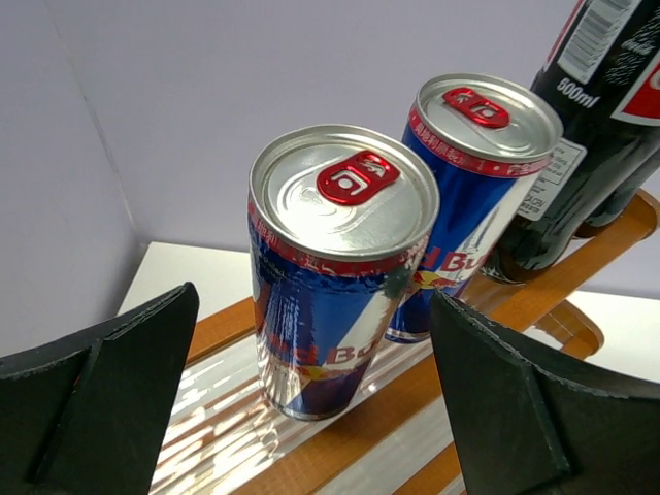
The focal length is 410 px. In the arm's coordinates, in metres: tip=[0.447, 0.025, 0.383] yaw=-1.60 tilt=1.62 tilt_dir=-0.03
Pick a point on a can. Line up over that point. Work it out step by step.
Can: pixel (344, 201)
Spot straight below the gripper: (312, 298)
Error right in the image ≈ 0.005 m
Error up in the image ≈ -0.008 m (measured parallel to the ground, though from here the point appears above the landing spot)
Image right, in the arm's axes = (cos(yaw), sin(yaw)) = (cos(-1.60), sin(-1.60)) = (-0.029, -1.000)
Image up, in the arm's axes = (-sin(yaw), cos(yaw)) = (1.000, -0.029)
Move = error right * image right + error up * image up = 0.005 * (-0.029, -1.000) + (-0.008) * (1.000, -0.029) = (-0.008, -0.005) m
New position = tip + move = (0.447, 0.025) + (-0.008, -0.005) = (0.439, 0.020) m
Distance to move = sqrt((-0.008)^2 + (-0.005)^2) = 0.009 m
Lined up before the move (within 0.02 m)? 0.009 < 0.02, so yes
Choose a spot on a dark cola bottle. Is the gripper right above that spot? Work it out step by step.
Dark cola bottle: pixel (599, 77)
Spot straight below the gripper: (312, 298)
Error right in the image ≈ 0.109 m
Error up in the image ≈ 0.072 m
Image right, in the arm's axes = (cos(yaw), sin(yaw)) = (cos(-1.60), sin(-1.60)) = (-0.029, -1.000)
Image up, in the arm's axes = (-sin(yaw), cos(yaw)) = (1.000, -0.029)
Move = error right * image right + error up * image up = 0.109 * (-0.029, -1.000) + 0.072 * (1.000, -0.029) = (0.069, -0.111) m
New position = tip + move = (0.447, 0.025) + (0.069, -0.111) = (0.516, -0.086) m
Distance to move = sqrt(0.069^2 + (-0.111)^2) = 0.131 m
Lined up (within 0.02 m)? 0.131 >= 0.02, so no
